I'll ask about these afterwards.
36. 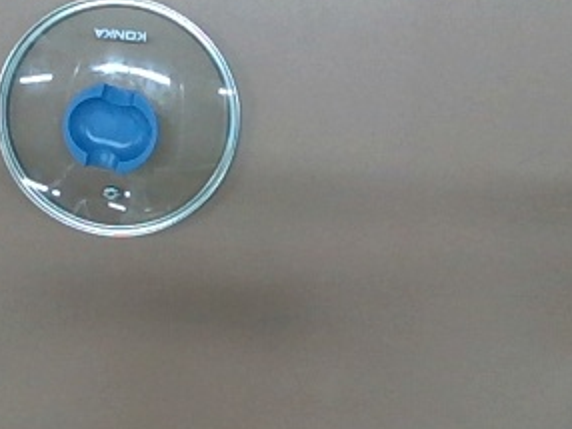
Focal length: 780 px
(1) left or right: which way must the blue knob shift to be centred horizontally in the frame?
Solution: right
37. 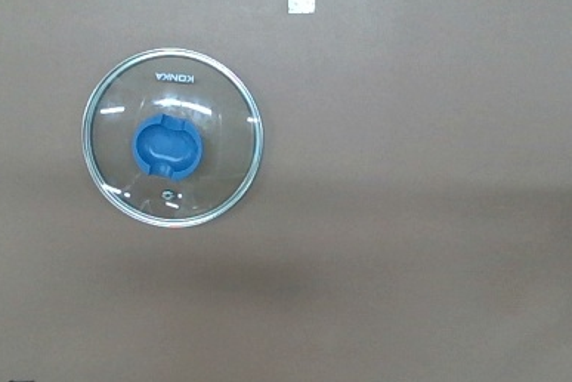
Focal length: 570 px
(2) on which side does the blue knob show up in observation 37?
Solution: left
